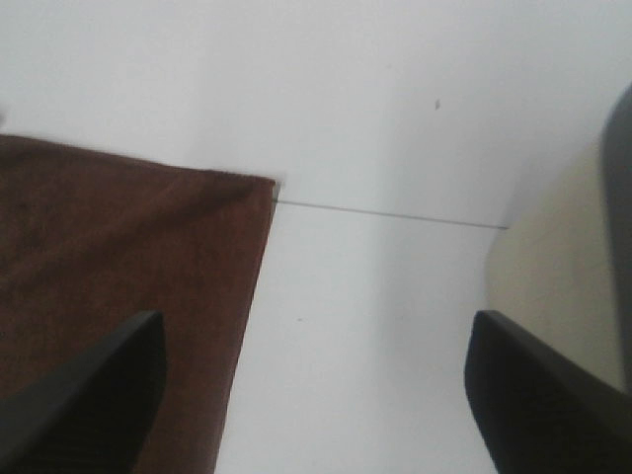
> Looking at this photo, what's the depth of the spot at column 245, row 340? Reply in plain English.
Roughly 0.372 m.
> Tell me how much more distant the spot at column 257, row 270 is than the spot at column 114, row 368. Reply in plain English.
I'd say 0.288 m.
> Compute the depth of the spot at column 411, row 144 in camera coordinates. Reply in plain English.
Around 0.378 m.
